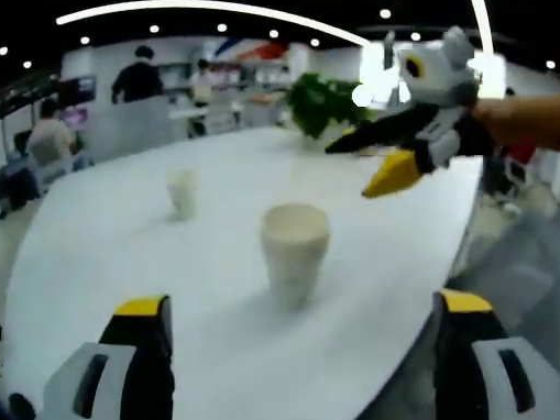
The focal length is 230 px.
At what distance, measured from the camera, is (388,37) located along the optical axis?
152.5 centimetres

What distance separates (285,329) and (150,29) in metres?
5.458

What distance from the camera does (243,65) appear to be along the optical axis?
15.351ft

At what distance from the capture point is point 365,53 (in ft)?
15.240

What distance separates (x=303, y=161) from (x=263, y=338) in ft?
2.008

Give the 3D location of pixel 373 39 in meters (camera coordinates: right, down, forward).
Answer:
(2.290, -4.281, 4.386)

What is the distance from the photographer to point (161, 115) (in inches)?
39.45

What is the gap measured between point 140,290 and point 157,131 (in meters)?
0.988

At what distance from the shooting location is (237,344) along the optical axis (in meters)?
0.215

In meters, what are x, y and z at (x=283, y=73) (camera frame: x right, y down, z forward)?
(0.041, -3.642, 5.511)

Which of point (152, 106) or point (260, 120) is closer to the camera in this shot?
point (152, 106)

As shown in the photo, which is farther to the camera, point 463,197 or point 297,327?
point 463,197

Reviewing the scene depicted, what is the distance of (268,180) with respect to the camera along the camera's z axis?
1.978 ft

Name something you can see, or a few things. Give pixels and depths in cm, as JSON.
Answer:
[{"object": "green plant", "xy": [321, 102], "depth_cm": 71.1}, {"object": "white table", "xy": [140, 256], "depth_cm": 33.3}]

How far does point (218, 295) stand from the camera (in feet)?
0.909

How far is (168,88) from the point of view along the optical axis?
13.423ft

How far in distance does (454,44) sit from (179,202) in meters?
0.464

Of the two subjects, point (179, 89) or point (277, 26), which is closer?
point (179, 89)
